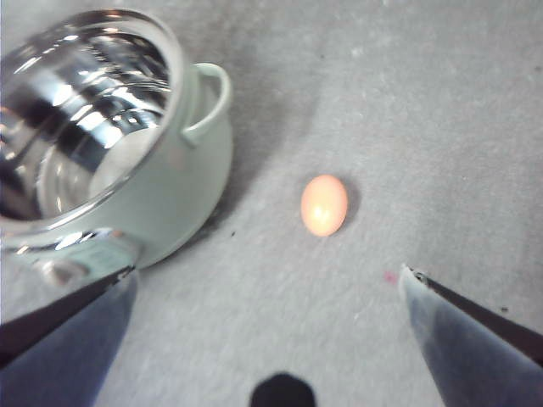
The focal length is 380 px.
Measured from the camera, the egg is 13.4 inches away.
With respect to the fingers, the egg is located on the right.
